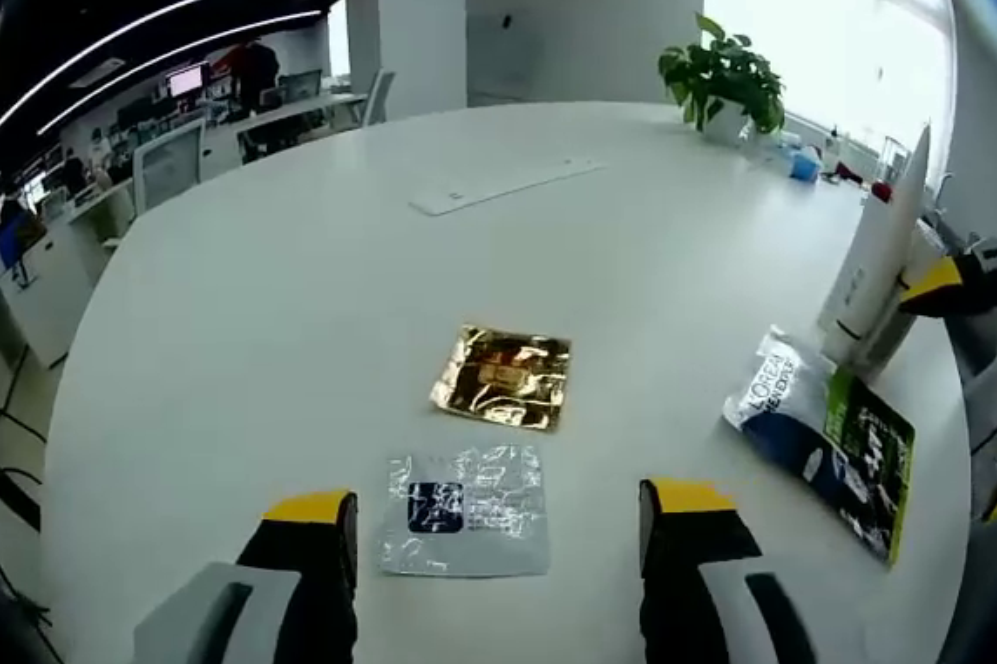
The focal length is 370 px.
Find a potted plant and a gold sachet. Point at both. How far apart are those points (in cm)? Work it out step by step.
Potted plant: at (722, 82), depth: about 64.4 cm
Gold sachet: at (504, 379), depth: about 18.8 cm
Difference across the image: about 81.4 cm
Depth difference = 64.4 - 18.8 = 45.6 cm
Straight-line distance = sqrt(difference across the image^2 + depth difference^2) = sqrt(81.4^2 + 45.6^2) = 93.3 cm
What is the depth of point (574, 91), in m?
2.440
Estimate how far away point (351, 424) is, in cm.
16.6
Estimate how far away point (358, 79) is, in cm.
234.4
